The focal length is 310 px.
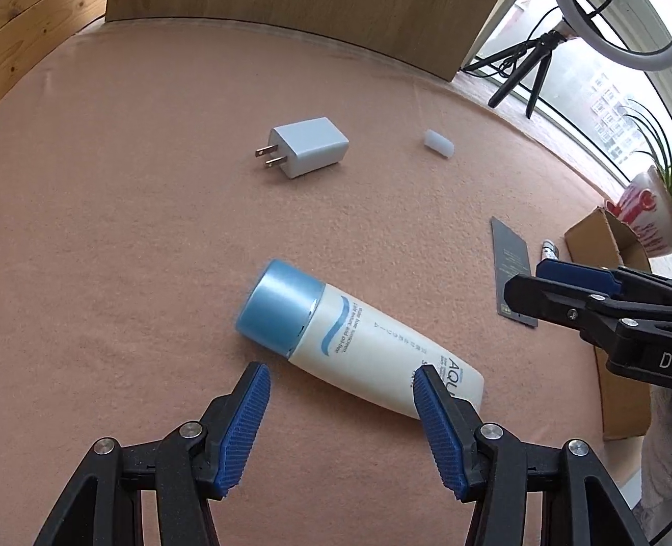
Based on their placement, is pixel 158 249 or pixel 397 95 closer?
pixel 158 249

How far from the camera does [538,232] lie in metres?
0.289

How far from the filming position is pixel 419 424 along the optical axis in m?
0.161

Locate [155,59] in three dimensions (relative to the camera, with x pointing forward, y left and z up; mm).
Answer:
(231, 191, 226)

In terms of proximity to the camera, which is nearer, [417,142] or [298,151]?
[298,151]

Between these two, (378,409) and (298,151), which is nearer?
(378,409)

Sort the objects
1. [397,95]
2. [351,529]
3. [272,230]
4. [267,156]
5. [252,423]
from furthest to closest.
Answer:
1. [397,95]
2. [267,156]
3. [272,230]
4. [351,529]
5. [252,423]

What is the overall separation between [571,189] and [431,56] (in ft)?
0.997

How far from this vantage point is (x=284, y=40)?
309 millimetres

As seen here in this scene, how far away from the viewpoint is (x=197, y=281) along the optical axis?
0.520 ft

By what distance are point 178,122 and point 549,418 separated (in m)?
0.379

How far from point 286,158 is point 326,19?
0.300 meters

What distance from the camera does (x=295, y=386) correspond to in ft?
0.497

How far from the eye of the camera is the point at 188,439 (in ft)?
0.224

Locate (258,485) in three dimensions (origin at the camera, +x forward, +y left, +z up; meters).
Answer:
(0.123, 0.038, -0.102)

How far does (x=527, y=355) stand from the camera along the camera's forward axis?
0.209 meters

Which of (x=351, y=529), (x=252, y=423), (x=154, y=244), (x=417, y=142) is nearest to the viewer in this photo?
(x=252, y=423)

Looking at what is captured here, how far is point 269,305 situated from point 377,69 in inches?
13.43

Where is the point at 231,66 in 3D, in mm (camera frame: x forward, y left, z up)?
(253, 106, 209)

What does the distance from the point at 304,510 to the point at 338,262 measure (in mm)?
143

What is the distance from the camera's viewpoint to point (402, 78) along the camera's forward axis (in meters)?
0.336

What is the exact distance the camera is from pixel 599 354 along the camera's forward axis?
23.7cm

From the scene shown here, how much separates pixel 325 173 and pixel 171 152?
0.114m
